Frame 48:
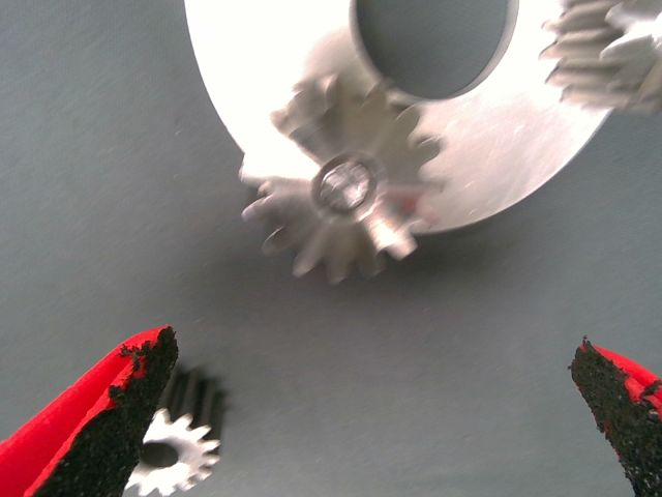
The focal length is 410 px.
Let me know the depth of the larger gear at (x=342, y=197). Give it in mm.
Roughly 106 mm
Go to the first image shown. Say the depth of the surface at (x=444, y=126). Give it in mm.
Roughly 131 mm
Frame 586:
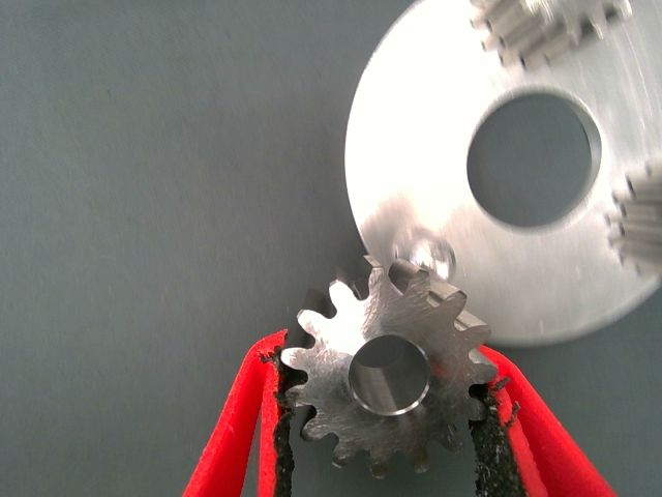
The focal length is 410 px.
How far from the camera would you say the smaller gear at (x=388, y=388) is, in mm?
Roughly 84 mm
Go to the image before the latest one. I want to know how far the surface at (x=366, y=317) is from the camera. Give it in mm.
Roughly 165 mm
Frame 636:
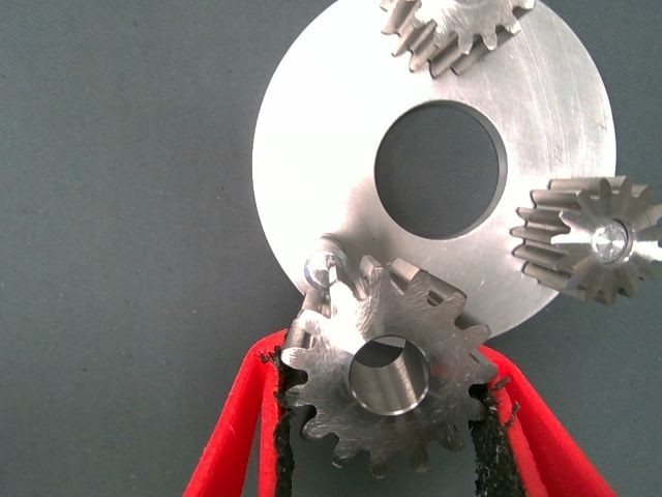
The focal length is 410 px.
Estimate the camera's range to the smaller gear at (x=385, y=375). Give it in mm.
Roughly 87 mm
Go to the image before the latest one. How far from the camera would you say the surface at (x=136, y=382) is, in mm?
Roughly 166 mm
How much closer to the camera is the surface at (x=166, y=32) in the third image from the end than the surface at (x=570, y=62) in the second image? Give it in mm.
29 mm
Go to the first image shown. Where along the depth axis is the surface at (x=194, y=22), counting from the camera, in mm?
Roughly 108 mm
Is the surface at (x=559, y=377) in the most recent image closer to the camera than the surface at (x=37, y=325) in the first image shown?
No
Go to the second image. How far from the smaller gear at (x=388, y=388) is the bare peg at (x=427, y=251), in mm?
Roughly 77 mm
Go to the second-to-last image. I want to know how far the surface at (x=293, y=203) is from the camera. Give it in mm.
Roughly 155 mm
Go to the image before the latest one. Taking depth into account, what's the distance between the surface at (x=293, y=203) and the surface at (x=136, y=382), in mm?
Roughly 99 mm
